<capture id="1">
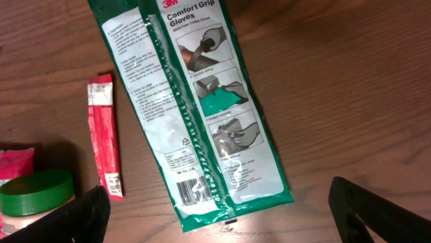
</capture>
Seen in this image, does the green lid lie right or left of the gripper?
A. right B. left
B.
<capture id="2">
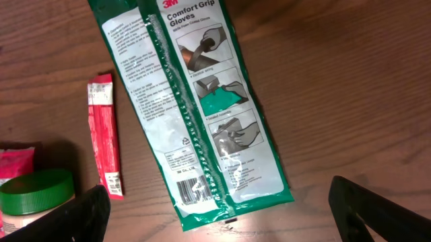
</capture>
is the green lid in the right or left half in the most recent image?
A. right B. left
B.
